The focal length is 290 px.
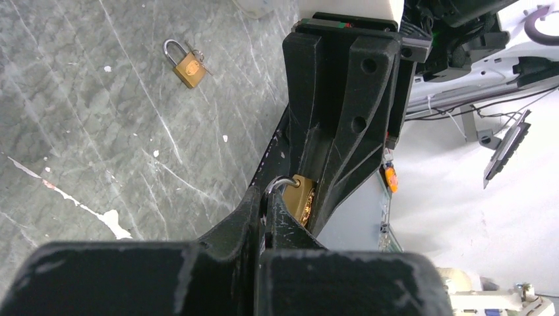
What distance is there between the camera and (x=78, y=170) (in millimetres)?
245

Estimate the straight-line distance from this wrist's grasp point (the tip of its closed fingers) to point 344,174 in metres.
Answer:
0.061

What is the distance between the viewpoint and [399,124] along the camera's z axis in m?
0.199

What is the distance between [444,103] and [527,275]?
168.5 centimetres

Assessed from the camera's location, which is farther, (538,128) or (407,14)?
(538,128)

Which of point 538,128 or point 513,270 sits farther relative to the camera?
point 513,270

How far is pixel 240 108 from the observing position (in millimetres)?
429

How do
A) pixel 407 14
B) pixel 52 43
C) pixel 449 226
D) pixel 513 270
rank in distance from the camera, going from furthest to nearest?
pixel 513 270 > pixel 449 226 > pixel 52 43 > pixel 407 14

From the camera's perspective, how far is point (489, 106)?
77.3cm

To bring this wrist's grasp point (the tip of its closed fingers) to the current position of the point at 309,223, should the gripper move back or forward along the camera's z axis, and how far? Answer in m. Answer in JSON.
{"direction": "forward", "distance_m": 0.030}

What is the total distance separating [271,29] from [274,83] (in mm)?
112

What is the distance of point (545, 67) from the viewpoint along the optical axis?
36.7 cm

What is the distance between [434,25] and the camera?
0.754 feet

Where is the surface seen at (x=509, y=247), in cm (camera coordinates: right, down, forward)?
(127.4, 48.7, 155.5)

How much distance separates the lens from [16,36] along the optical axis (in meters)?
0.227

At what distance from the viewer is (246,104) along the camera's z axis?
440 mm

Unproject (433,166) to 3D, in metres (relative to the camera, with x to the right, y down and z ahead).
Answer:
(0.655, 0.030, 1.199)

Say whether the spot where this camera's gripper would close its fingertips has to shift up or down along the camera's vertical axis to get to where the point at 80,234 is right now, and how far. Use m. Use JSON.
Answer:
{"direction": "down", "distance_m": 0.046}

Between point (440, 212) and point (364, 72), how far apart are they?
1.544 metres

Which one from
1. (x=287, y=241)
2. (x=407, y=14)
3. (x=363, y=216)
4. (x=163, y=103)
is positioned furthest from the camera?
(x=363, y=216)

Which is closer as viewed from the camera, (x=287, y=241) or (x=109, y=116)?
(x=287, y=241)

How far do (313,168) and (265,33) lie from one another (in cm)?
41.0

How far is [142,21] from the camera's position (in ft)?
1.049

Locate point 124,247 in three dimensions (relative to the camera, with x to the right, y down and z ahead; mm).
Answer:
(-19, 11, 35)

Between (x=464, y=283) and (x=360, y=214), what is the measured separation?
1.120 metres

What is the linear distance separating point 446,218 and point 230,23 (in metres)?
1.486

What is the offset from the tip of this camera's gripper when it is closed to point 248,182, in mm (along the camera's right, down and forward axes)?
(-38, 16, 265)
